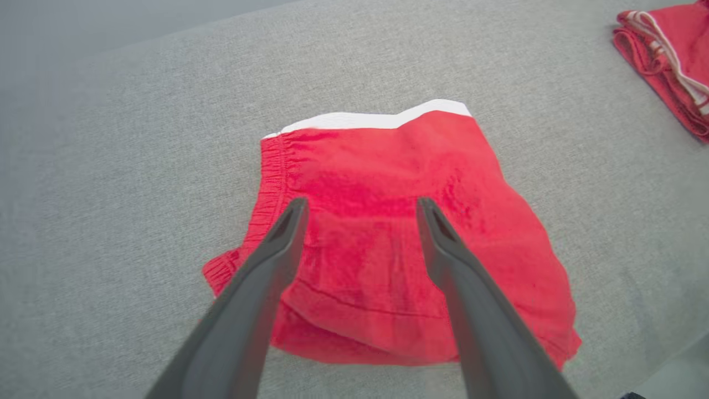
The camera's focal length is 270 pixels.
(1) So how far away from us is the surface at (402,41) in this picture?
Solution: ~11.2 inches
(2) So how far away from us is the surface at (482,25) in this picture?
Solution: ~11.8 inches
(3) So how far away from us is the surface at (58,124) in this picture?
Solution: ~9.5 inches
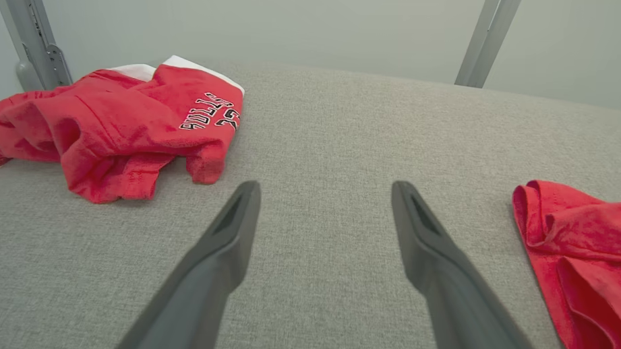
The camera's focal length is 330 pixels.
(4) So how far away from us is the garment located at (611,278) in this picture?
Solution: ~7.8 inches
(5) So how far away from us is the surface at (158,197) in this picture?
Solution: ~9.7 inches
(6) So how far away from us is the surface at (48,27) in this picture?
Solution: ~29.4 inches
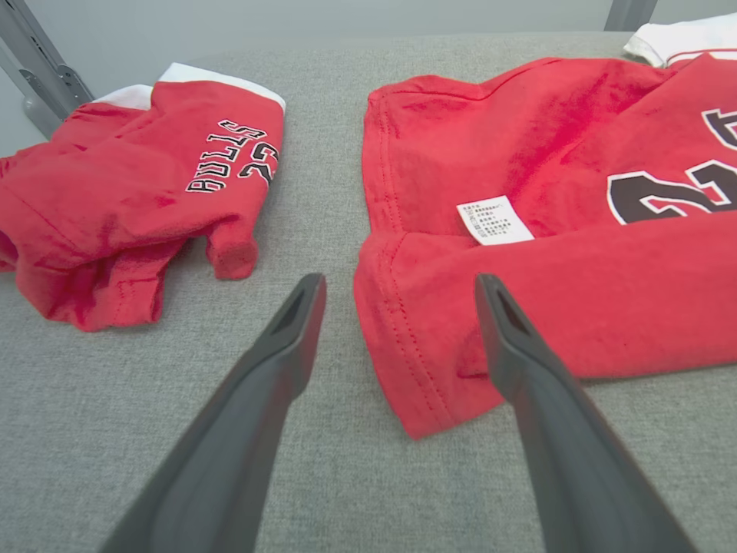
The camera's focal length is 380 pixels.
(7) So how far away from us is the shorts located at (105,200) in this picture?
Solution: ~6.8 inches
(8) So how far away from us is the white label located at (495,220) in this picture?
Solution: ~6.8 inches
(9) So how far away from us is the surface at (593,319) in this picture?
Solution: ~5.3 inches
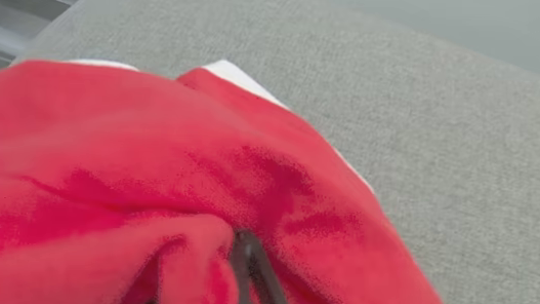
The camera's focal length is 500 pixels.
(10) So how far away from us is the surface at (469,261) in this picture?
Solution: ~8.8 inches
(11) So how far away from us is the surface at (427,242) in this picture?
Solution: ~8.9 inches
(12) So how far away from us is the surface at (476,148) in this picture?
Solution: ~10.7 inches
